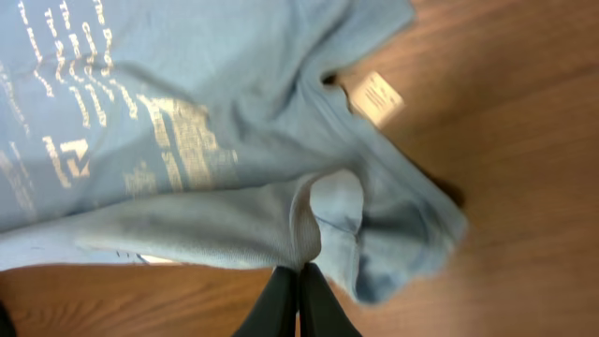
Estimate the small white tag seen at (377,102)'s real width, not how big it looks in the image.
around 0.029 meters
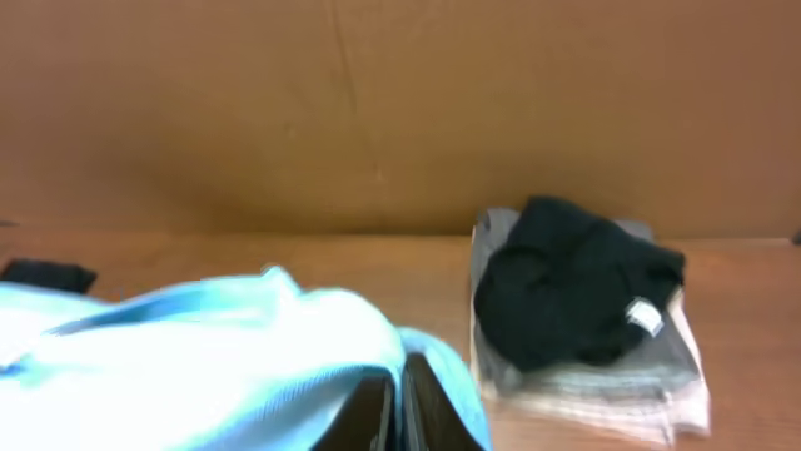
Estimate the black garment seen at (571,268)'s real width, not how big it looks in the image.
around 0.203 meters
